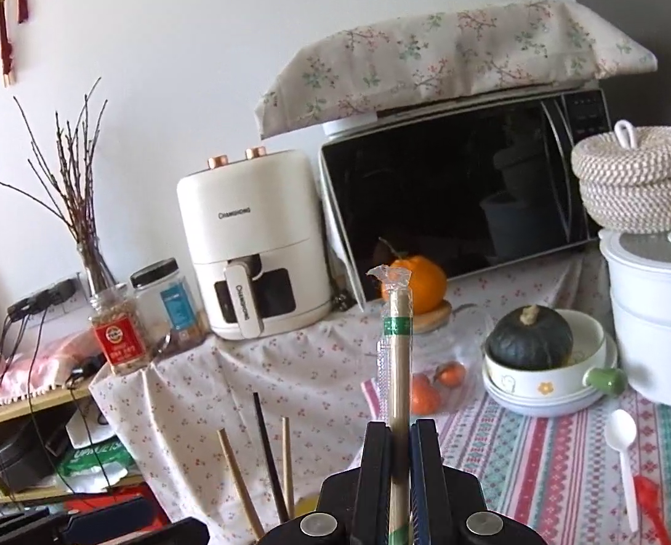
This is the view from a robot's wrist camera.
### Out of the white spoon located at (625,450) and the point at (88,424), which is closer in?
white spoon located at (625,450)

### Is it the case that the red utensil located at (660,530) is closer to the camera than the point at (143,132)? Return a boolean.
True

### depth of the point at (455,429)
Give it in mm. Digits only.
519

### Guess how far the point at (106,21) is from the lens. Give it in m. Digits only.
0.861

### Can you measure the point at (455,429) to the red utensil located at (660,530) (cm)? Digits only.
28.3

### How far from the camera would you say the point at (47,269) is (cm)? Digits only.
100.9

